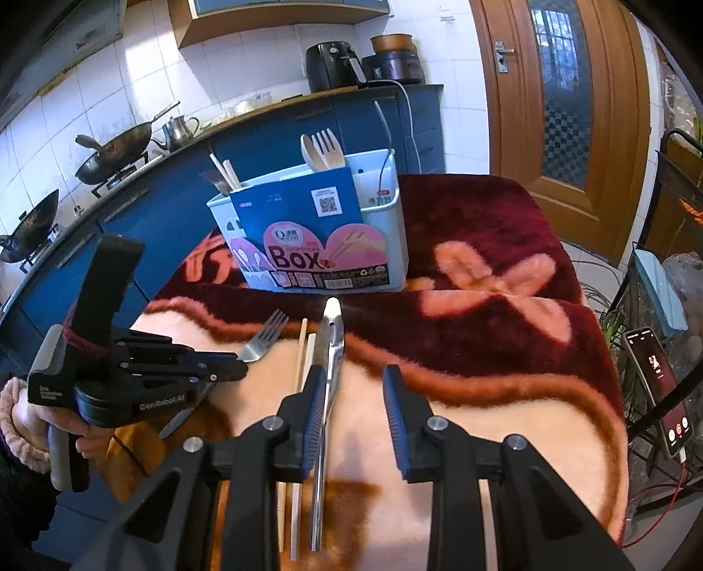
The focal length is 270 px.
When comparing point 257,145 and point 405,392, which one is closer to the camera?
point 405,392

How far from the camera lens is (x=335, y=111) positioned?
797 mm

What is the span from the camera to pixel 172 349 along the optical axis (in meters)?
0.184

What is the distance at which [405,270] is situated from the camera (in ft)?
0.854

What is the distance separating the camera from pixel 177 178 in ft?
1.854

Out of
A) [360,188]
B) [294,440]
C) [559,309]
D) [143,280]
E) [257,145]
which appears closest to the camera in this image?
[294,440]

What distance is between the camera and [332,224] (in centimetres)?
20.9

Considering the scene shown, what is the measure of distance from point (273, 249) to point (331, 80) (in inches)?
45.38

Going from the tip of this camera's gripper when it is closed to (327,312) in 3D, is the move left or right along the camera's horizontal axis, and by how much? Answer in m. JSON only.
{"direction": "left", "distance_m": 0.023}

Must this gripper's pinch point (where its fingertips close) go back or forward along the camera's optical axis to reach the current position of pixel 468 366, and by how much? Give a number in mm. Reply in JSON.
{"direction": "forward", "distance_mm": 50}

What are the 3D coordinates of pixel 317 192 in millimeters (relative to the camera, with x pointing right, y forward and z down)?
(-27, 194, -87)

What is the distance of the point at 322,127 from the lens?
79.9cm

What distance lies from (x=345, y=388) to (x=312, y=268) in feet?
0.376

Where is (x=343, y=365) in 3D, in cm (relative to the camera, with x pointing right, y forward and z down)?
(-0.7, 20.2, 4.6)

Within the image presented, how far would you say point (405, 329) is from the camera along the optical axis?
8.47 inches

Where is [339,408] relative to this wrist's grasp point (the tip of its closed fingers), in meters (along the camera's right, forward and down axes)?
(-0.010, 0.049, 0.036)

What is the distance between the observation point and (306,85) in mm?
1090

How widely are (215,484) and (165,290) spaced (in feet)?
1.340

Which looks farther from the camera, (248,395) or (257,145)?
(257,145)

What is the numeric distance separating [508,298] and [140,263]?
32.86 inches

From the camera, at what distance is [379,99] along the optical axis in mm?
889

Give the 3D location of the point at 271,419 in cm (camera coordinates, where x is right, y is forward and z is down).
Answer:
(-2.6, 7.9, 3.7)

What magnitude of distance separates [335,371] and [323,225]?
4.54 inches

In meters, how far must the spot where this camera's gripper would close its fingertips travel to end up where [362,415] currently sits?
0.058

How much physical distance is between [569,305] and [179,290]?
1.601ft

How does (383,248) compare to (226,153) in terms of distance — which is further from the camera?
(226,153)

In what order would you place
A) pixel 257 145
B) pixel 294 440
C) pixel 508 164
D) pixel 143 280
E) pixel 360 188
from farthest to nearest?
pixel 508 164, pixel 257 145, pixel 143 280, pixel 360 188, pixel 294 440
